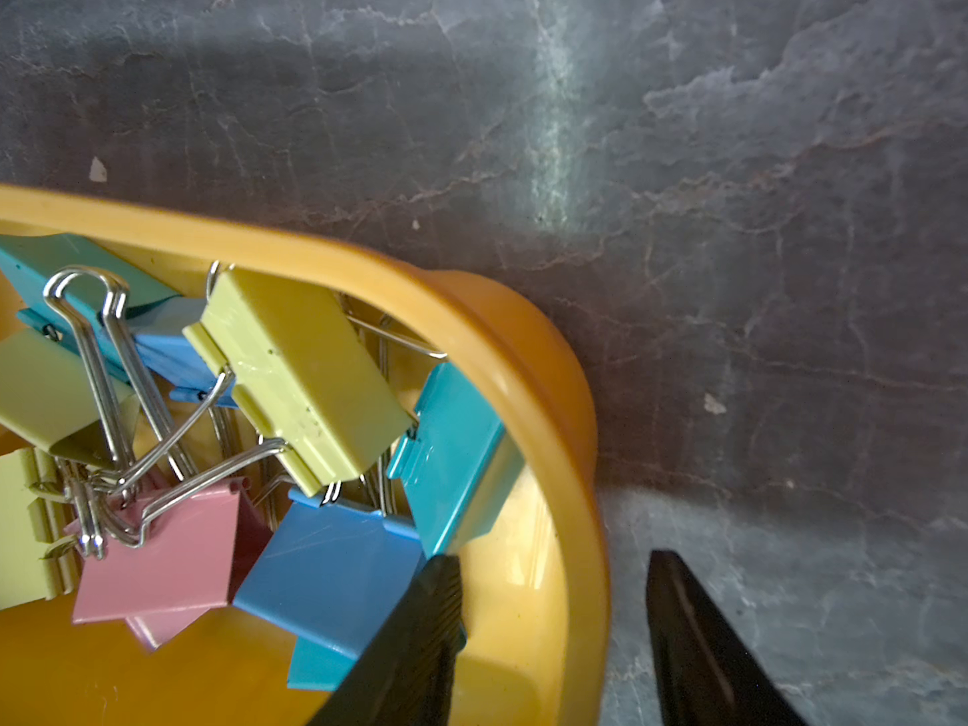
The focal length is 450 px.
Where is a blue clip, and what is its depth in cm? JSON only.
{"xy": [460, 462], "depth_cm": 11.0}
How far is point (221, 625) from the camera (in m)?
0.172
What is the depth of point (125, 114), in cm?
15.3
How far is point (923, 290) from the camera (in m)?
0.101
